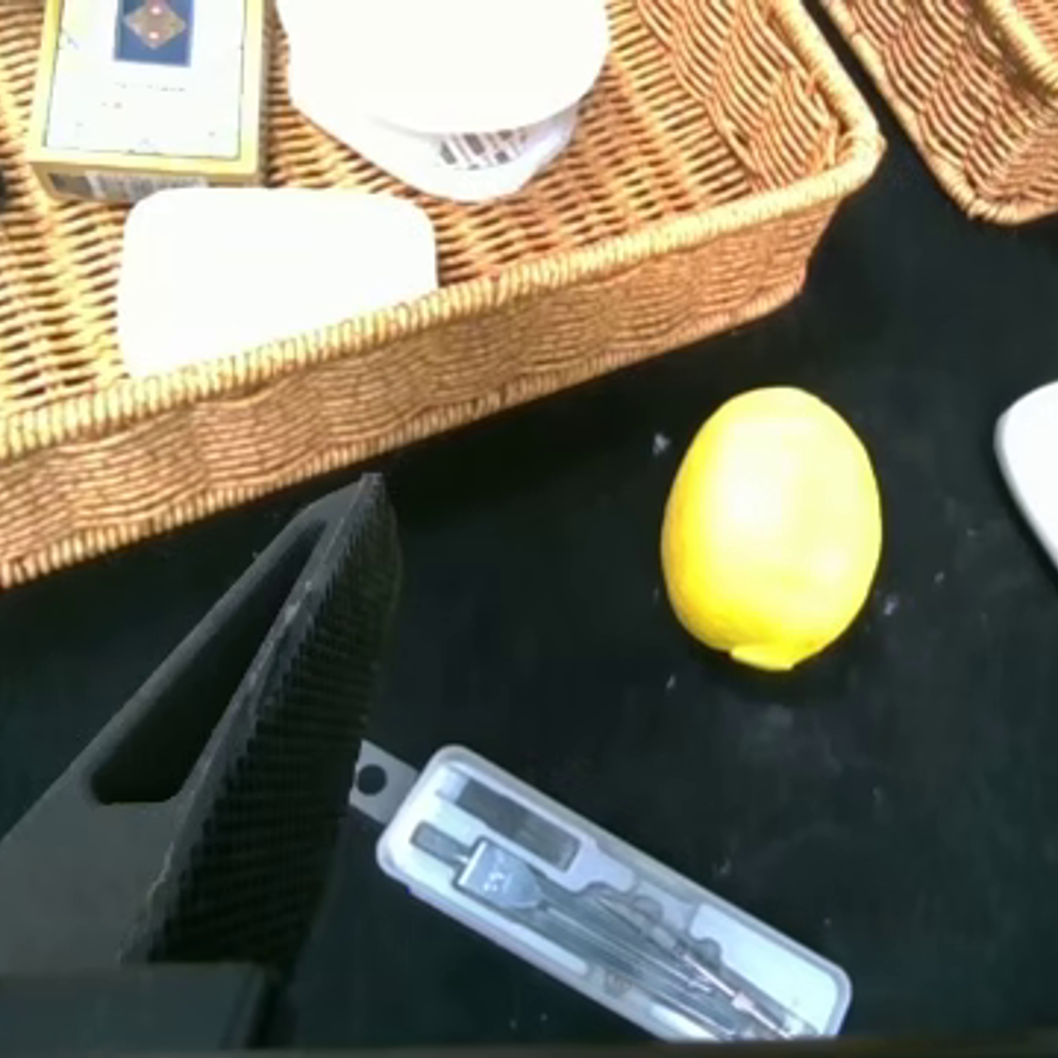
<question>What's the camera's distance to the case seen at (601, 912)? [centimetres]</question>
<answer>The camera is 24.2 centimetres from the case seen at (601, 912).</answer>
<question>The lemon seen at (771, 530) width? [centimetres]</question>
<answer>Looks like 6.0 centimetres.</answer>
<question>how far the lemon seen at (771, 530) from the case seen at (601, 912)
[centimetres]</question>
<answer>~10.7 centimetres</answer>
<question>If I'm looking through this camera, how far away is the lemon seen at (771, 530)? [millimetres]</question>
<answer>That's 248 millimetres.</answer>
